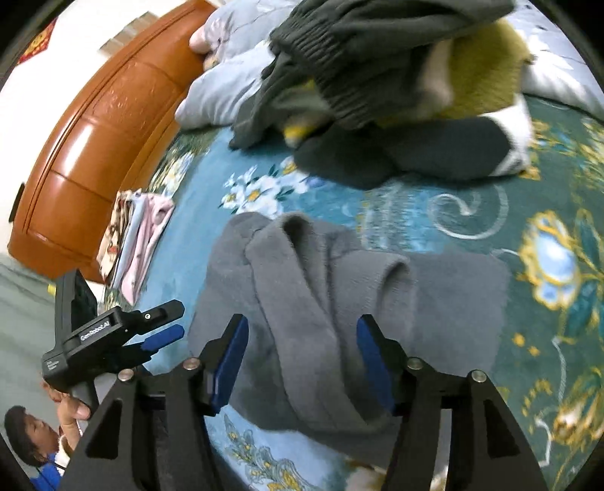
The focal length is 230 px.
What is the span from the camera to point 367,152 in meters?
0.217

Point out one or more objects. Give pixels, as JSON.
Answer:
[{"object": "grey fleece garment", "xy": [340, 302]}]

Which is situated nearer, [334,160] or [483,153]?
[483,153]

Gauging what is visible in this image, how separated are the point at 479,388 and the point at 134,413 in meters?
0.113

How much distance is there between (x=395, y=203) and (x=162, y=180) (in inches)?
32.00

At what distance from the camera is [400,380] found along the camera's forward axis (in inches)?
2.67

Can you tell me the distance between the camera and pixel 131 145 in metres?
0.732

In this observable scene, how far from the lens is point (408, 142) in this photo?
180mm

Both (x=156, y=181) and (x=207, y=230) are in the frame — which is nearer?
(x=207, y=230)

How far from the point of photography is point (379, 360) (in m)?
0.081

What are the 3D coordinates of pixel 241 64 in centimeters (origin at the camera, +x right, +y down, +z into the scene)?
(-15.0, -49.0, 41.7)

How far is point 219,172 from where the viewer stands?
452mm

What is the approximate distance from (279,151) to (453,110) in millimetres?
274

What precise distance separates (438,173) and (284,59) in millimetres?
205

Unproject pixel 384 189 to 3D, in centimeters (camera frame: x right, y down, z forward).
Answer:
(8.6, -7.2, 22.2)

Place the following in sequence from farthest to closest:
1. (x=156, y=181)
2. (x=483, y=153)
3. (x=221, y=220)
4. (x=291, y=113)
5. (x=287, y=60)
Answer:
(x=156, y=181) > (x=221, y=220) > (x=291, y=113) > (x=287, y=60) > (x=483, y=153)

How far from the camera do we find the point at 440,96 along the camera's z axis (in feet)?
0.422

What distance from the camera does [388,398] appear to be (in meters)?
0.064
